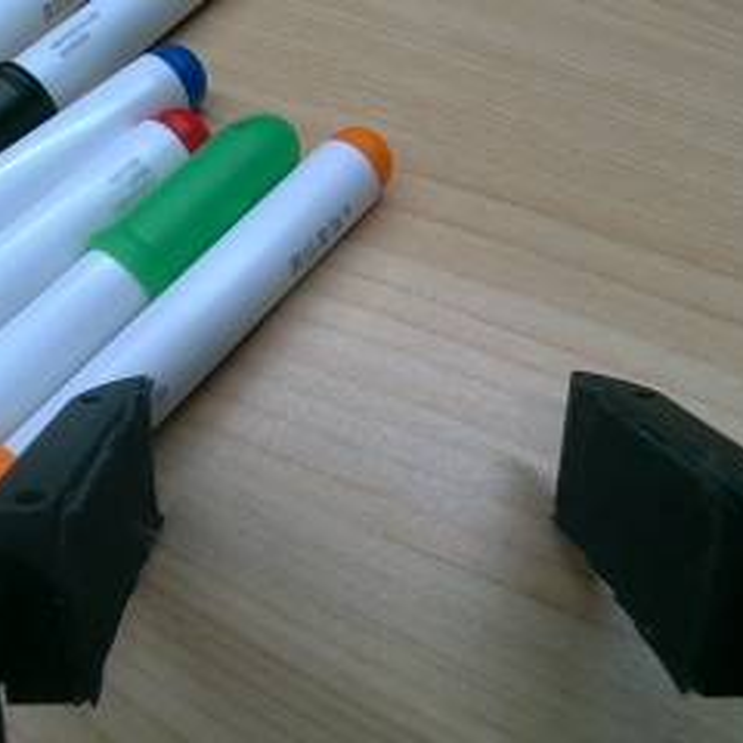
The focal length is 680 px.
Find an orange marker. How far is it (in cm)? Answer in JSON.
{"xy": [233, 292], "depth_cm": 11.4}
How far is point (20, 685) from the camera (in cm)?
6.5
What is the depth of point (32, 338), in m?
0.11
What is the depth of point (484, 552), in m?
0.10
